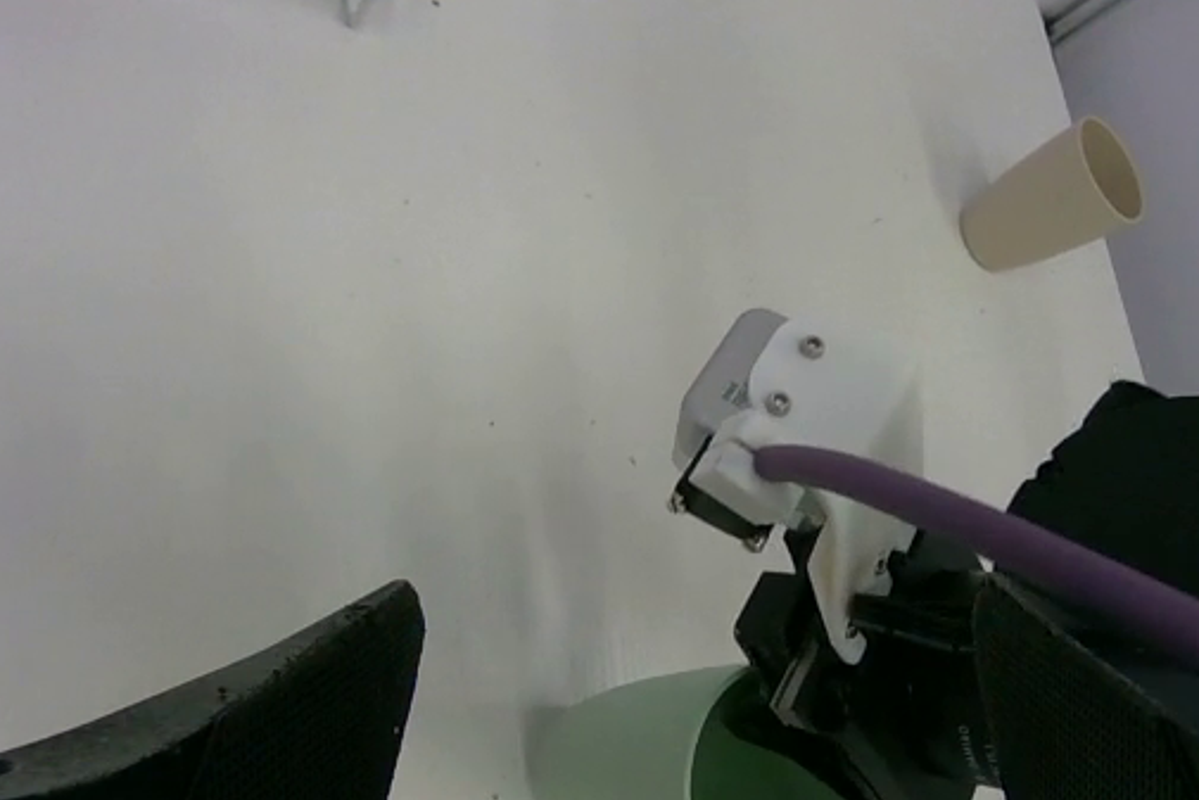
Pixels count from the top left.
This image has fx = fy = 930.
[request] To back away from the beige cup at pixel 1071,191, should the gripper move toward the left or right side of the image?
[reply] left
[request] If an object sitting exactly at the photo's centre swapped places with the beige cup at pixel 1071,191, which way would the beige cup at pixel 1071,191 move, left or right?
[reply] left
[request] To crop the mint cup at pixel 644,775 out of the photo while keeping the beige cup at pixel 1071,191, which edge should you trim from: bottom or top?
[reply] bottom
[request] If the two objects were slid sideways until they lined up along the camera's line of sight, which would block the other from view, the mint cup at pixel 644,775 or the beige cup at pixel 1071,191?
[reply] the mint cup
